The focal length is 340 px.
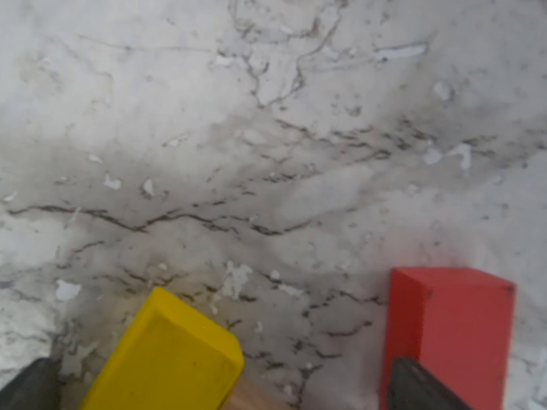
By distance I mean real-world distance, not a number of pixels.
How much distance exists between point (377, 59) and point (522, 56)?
0.05 meters

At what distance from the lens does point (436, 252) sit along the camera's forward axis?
0.395 ft

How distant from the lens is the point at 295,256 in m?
0.11

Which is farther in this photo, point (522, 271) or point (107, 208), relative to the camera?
point (522, 271)

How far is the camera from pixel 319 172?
0.349ft

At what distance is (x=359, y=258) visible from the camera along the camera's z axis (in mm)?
113

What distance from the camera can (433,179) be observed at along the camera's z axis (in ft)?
0.38

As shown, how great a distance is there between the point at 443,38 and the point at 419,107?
0.02 m

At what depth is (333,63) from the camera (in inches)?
4.07

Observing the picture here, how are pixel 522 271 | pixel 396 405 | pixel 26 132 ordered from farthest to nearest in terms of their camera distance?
pixel 522 271, pixel 396 405, pixel 26 132

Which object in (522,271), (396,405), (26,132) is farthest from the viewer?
(522,271)

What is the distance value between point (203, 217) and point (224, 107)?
0.099 feet

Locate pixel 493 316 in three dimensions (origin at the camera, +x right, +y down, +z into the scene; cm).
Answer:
(6.2, 3.0, 11.3)

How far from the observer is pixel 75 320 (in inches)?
3.60

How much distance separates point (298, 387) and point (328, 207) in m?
0.05

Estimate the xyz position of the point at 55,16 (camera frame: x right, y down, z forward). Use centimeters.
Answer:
(-5.8, -4.7, 8.0)

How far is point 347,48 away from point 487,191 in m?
0.06

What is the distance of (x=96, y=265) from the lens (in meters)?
0.09

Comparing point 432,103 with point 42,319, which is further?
point 432,103

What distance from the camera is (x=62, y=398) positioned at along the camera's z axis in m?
0.09

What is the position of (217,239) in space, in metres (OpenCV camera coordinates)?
(-0.017, 0.010, 0.100)

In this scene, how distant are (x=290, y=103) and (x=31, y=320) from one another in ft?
0.31

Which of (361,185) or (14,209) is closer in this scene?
(14,209)
